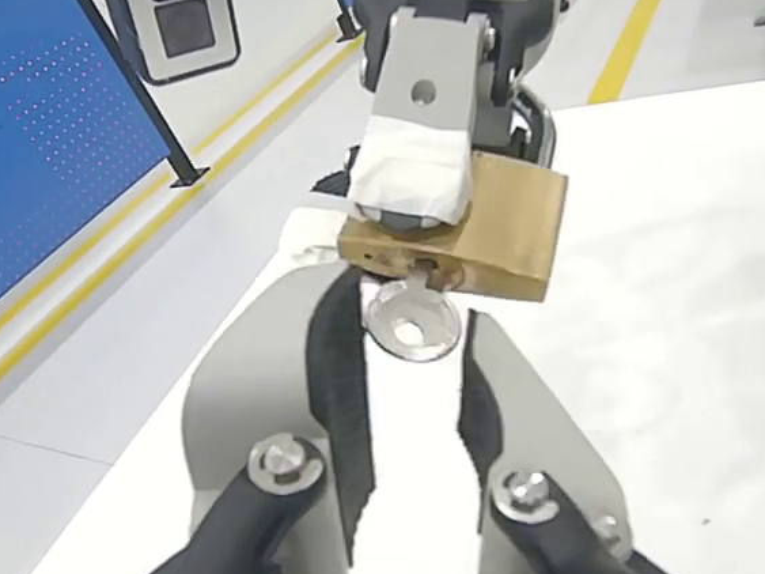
- the silver key how wide
Measure in centimetres.
- 1.8 centimeters
- Find the distance between the brass padlock and the camera. Measure in centimetres.
- 13.2 centimeters
- how far apart the silver key at [412, 325] and the brass padlock at [476, 234]
Measure in centimetres.
- 2.2 centimeters
